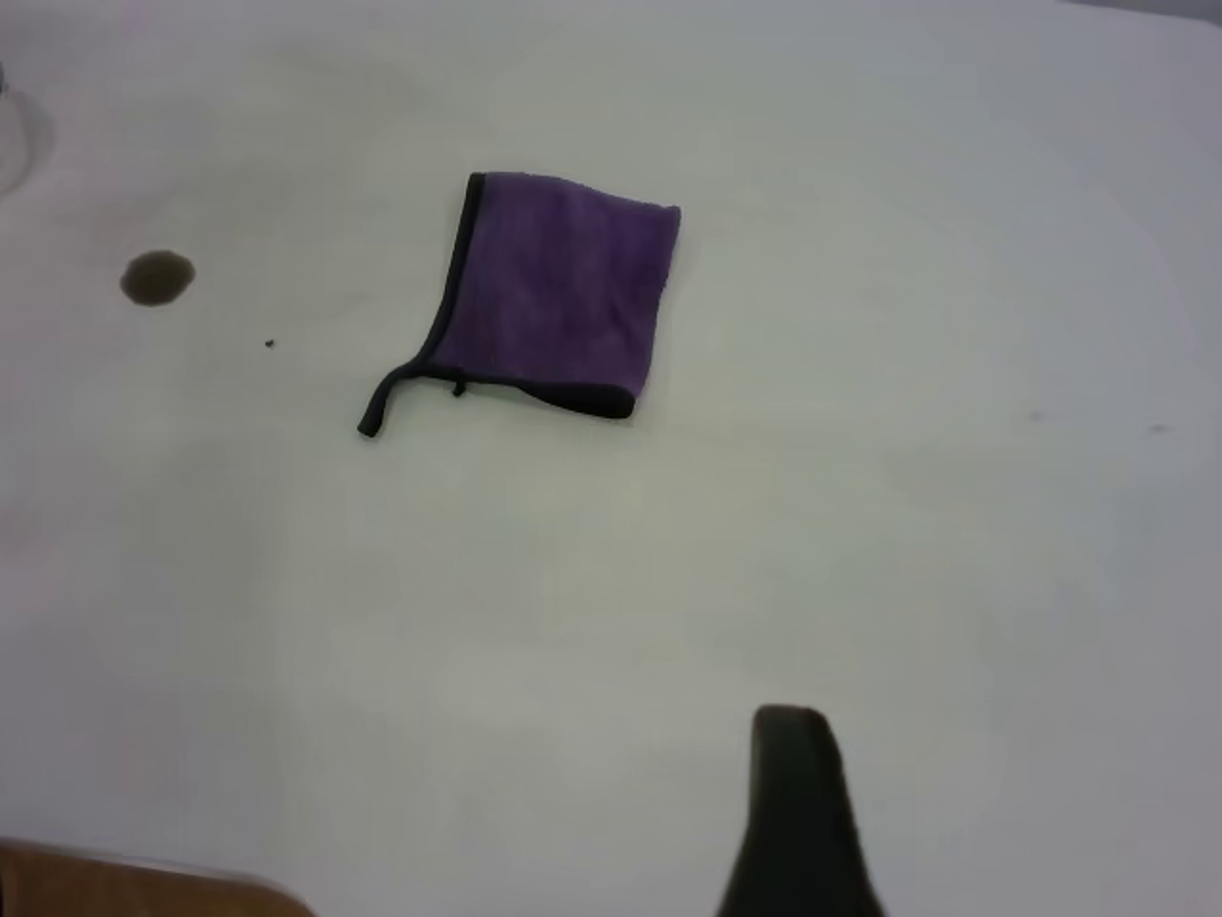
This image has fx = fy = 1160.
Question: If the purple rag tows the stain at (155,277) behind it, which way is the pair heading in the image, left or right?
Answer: right

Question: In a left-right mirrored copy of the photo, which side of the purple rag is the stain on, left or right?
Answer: right

